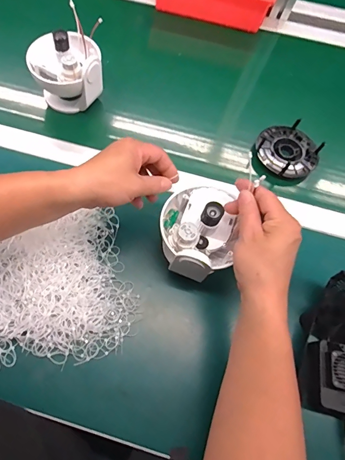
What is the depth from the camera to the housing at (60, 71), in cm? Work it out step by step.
Opposite edges: (63, 30), (63, 113)
Real size across the line of sight: about 14.0 cm
Apparent size = 113 - 30 = 83 px
Focal length: about 330 px
Depth = focal length * real size / apparent size = 330 * 14.0 / 83 = 55.7 cm
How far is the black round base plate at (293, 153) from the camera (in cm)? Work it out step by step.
Opposite edges: (266, 128), (311, 172)
Real size across the line of sight: about 10.5 cm
Apparent size = sqrt((311 - 266)^2 + (172 - 128)^2) = 63 px
Depth = focal length * real size / apparent size = 330 * 10.5 / 63 = 55.0 cm
